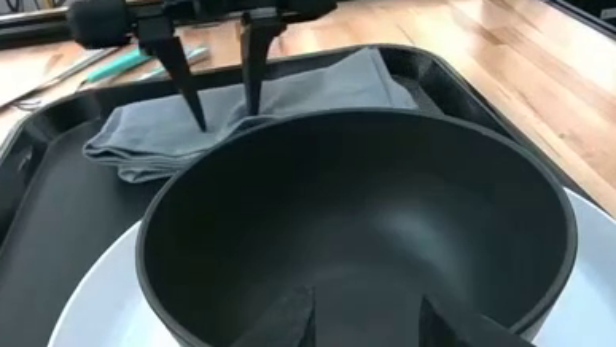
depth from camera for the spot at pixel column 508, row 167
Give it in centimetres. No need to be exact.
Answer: 20
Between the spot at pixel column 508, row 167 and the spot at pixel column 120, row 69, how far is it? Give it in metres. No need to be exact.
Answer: 0.46
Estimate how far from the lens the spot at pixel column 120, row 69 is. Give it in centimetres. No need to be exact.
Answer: 55
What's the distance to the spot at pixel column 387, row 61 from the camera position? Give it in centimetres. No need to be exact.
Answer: 47
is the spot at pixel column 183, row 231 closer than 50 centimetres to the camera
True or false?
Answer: True
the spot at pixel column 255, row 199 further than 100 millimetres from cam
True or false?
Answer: True
